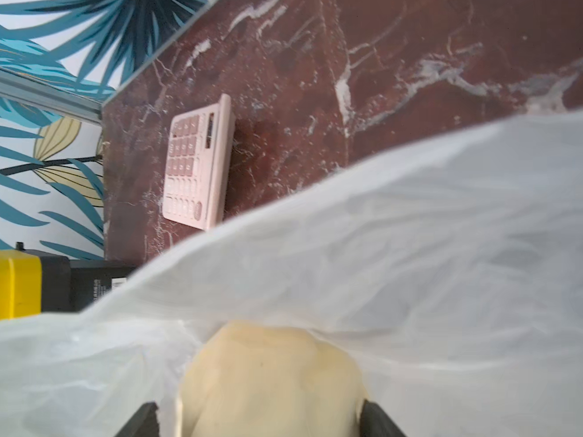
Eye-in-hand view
(1) If a radar at the camera scanned the scene, which of the pink calculator or the cream pear would give the shorter echo delay?
Solution: the cream pear
(2) Is the left half of the image free of the pink calculator?
Solution: no
(3) Sweeping your gaze down the frame from its upper edge, which would you notice first, the pink calculator or the cream pear?
Solution: the pink calculator
(4) Using a heat-style depth colormap where near is light and far is dark, would the pink calculator or the cream pear be the lighter patch? Answer the cream pear or the pink calculator.
Solution: the cream pear
